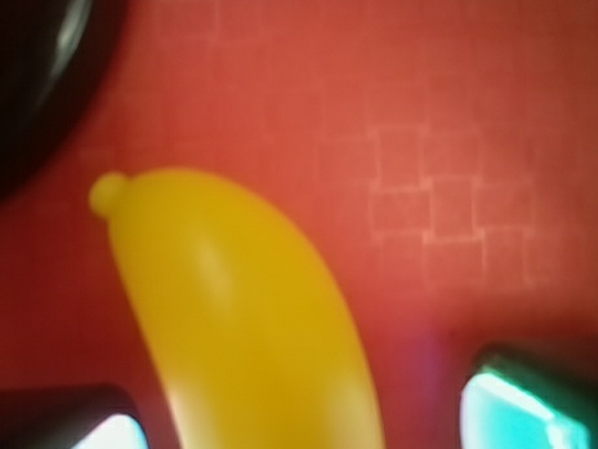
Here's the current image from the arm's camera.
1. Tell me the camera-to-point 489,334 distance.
Point 489,334 sits about 6.7 centimetres away.
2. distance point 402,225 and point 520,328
Straight line: 2.6 centimetres.
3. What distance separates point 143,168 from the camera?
7.0 centimetres or so.
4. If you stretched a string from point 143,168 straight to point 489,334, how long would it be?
Straight line: 6.3 centimetres.
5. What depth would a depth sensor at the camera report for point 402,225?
Roughly 6.8 centimetres.
